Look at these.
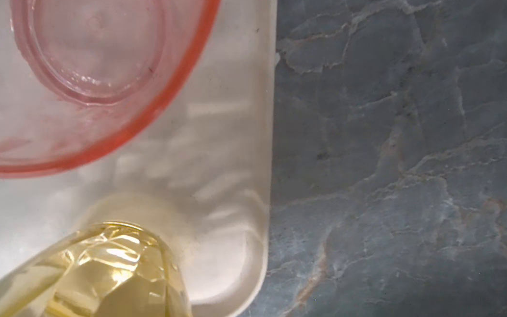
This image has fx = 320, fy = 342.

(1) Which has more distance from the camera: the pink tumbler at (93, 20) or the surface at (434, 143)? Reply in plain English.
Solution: The surface at (434, 143), I'd say.
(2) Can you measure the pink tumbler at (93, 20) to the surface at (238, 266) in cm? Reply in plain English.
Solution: Straight line: 12.7 cm.
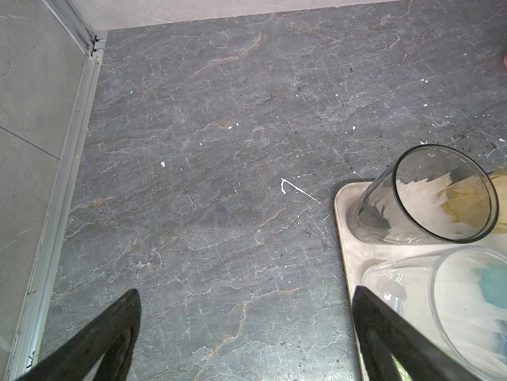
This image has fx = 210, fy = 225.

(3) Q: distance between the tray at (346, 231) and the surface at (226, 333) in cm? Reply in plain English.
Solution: Straight line: 20.8 cm.
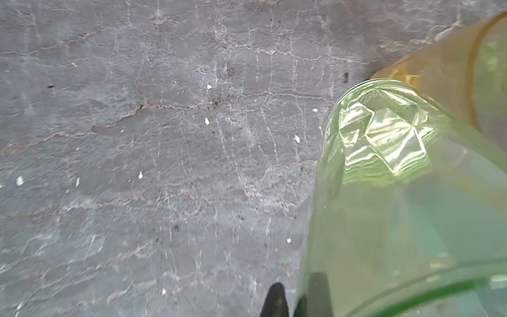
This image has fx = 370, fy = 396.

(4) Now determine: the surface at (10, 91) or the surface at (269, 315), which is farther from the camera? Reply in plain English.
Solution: The surface at (10, 91), I'd say.
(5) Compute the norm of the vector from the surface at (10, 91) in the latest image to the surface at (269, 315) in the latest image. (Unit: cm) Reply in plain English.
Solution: Best guess: 25.1 cm.
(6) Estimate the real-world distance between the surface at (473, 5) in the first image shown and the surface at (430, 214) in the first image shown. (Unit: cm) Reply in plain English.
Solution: About 9.7 cm, straight-line.
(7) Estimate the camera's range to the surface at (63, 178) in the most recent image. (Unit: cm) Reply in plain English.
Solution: Depth: 27.2 cm.
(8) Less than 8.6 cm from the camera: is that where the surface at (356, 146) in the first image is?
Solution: no
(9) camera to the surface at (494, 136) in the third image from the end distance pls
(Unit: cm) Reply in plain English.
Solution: 19.6 cm.
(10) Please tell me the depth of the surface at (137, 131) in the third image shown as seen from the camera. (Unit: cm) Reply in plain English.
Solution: 27.6 cm or so.
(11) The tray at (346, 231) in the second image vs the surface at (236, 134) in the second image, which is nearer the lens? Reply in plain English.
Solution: The tray at (346, 231) in the second image is the nearer one.
